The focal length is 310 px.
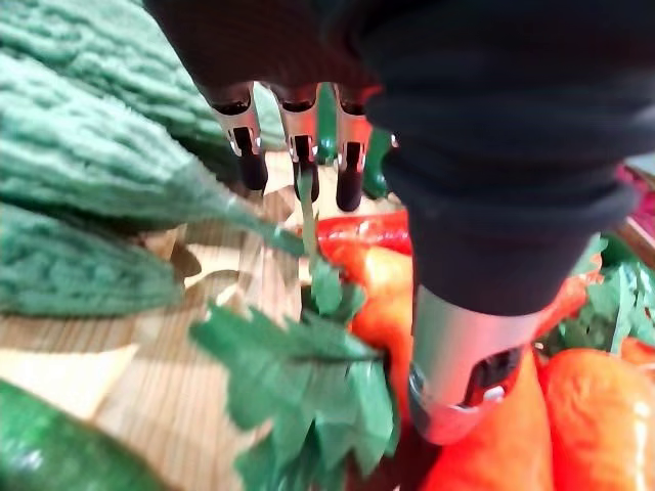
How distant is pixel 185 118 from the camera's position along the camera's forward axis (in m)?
0.143

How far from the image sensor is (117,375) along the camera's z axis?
4.35 inches

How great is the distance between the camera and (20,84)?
0.085 metres

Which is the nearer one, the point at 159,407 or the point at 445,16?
the point at 445,16

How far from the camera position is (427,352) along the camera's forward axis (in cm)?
7.7

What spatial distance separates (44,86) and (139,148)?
0.029 metres

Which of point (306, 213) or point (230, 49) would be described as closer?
point (230, 49)

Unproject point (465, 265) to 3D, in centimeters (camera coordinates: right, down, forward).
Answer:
(2.5, 0.2, 6.0)

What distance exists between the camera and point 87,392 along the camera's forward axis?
0.342 feet

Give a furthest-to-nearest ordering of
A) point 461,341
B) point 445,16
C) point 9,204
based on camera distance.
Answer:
point 9,204 > point 461,341 > point 445,16

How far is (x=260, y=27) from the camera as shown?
0.066m

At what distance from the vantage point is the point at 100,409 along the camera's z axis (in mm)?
103

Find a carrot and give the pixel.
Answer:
(383, 296)

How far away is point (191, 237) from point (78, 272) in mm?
56

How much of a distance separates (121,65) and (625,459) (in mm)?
220

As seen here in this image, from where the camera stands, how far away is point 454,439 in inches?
3.45

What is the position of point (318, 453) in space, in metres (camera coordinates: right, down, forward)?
(-0.006, 0.062, 0.097)

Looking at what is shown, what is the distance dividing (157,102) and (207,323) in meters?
0.098
